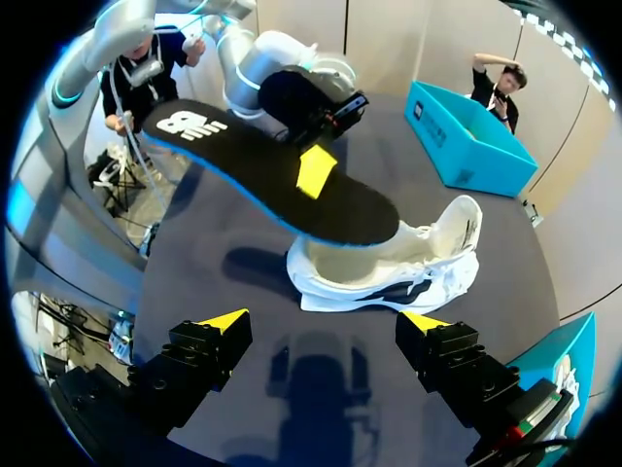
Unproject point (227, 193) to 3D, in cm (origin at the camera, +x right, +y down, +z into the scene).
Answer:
(-20.0, -9.5, 38.3)

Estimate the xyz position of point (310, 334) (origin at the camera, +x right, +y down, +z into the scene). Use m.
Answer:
(-0.019, 0.129, 0.258)

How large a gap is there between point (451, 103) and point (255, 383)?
0.915 m

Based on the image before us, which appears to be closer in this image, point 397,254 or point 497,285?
point 397,254

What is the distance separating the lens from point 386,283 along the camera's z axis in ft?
0.654

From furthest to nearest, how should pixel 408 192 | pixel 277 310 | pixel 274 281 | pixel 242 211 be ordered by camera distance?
1. pixel 408 192
2. pixel 242 211
3. pixel 274 281
4. pixel 277 310

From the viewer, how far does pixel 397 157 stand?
1.473ft

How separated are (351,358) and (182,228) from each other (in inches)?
15.07

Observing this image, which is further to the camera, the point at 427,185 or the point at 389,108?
the point at 389,108

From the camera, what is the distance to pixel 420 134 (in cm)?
49.0

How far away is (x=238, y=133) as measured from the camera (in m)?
0.135

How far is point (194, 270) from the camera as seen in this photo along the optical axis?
297mm

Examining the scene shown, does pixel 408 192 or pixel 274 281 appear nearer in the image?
pixel 274 281

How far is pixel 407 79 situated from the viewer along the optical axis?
1214 mm

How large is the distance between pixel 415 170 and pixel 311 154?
35.7 cm

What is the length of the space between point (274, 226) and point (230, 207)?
10.5 cm

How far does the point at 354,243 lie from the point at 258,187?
9.2 centimetres

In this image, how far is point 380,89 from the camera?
1303 millimetres

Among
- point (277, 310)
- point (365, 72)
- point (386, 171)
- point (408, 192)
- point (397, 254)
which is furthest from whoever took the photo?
point (365, 72)

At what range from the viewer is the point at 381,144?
47.3 centimetres

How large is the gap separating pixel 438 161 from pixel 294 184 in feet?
1.397

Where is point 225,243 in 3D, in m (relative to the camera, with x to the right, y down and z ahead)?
(-0.170, 0.008, 0.324)

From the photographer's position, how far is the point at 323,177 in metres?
0.169
